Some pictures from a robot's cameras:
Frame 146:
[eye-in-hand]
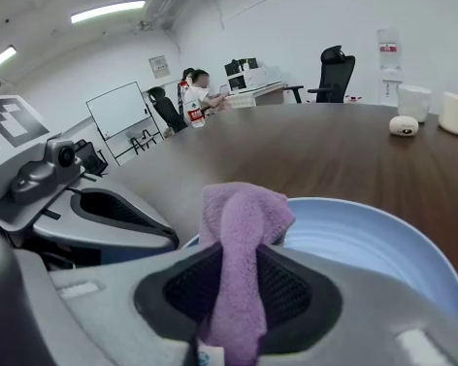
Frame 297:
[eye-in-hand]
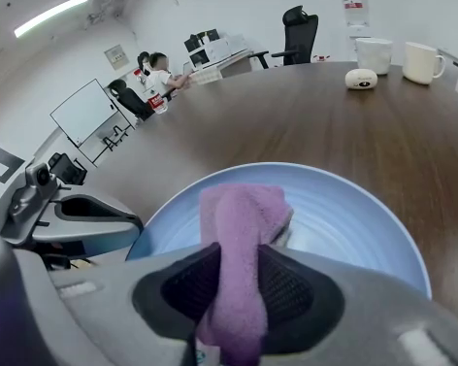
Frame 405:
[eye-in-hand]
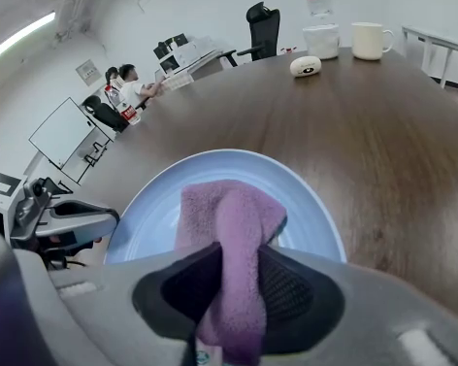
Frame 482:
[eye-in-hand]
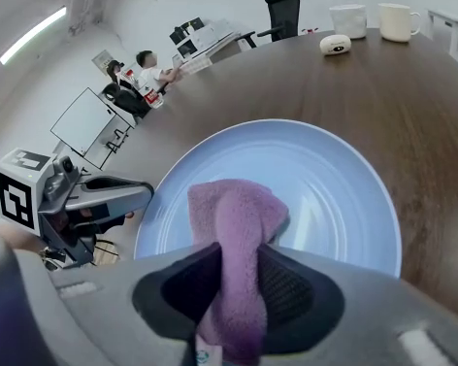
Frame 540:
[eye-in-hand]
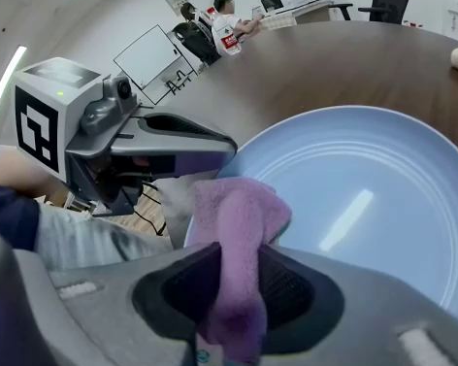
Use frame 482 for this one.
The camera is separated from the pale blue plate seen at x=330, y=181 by 11.6cm.
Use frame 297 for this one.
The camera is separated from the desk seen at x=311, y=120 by 20.9cm.
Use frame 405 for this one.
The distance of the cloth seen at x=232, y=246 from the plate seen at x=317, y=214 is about 6.6cm.
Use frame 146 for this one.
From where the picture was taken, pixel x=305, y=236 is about 13.1cm away.
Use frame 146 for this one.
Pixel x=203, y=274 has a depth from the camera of 8.5cm.
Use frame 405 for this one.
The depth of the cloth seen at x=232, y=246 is 10.1cm.
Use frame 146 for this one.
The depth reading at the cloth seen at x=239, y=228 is 10.3cm.
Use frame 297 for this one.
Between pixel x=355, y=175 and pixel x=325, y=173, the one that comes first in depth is pixel x=325, y=173.
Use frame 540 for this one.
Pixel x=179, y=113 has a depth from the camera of 15.3cm.
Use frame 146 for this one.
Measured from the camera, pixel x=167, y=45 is 296.1cm away.
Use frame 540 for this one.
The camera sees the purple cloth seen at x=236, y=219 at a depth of 11.0cm.
